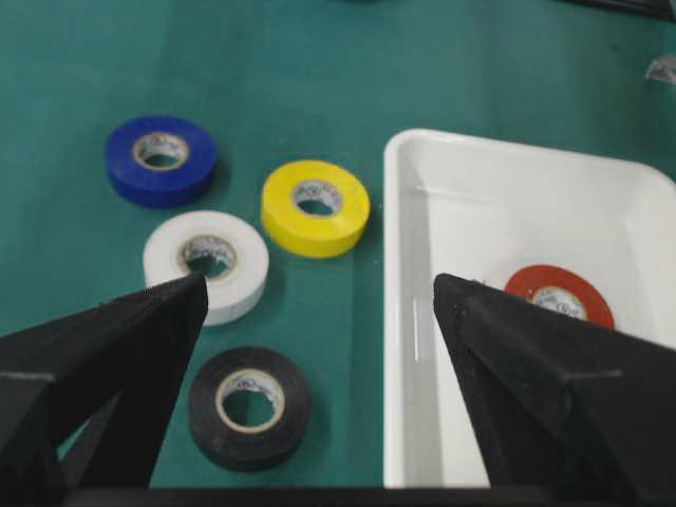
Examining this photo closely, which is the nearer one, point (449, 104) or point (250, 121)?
point (250, 121)

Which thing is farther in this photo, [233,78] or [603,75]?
[603,75]

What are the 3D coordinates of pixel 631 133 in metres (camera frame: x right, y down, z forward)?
(0.257, -0.112, 0.596)

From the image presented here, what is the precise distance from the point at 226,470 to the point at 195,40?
367mm

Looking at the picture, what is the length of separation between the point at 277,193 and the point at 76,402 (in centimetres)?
37.1

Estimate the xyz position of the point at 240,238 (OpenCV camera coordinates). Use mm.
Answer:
(-60, -15, 429)

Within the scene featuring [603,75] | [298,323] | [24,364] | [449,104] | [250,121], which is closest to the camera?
[24,364]

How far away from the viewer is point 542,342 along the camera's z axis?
101mm

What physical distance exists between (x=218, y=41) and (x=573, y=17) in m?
0.37

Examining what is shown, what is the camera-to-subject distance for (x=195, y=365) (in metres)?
0.39

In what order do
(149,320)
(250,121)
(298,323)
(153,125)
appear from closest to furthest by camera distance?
1. (149,320)
2. (298,323)
3. (153,125)
4. (250,121)

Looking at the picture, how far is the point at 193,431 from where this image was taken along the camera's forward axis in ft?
1.15

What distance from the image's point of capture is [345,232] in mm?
446

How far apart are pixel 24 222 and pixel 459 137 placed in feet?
0.97

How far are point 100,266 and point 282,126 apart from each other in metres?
0.18

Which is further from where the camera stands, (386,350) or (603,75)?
(603,75)

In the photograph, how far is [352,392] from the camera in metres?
0.40

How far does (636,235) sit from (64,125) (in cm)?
42.4

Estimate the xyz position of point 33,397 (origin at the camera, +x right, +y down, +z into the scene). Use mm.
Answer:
(-36, 16, 82)

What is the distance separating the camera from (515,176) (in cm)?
49.9

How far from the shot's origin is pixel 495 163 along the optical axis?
1.616ft

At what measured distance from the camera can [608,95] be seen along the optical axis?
62.6 centimetres

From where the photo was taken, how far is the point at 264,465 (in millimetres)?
349
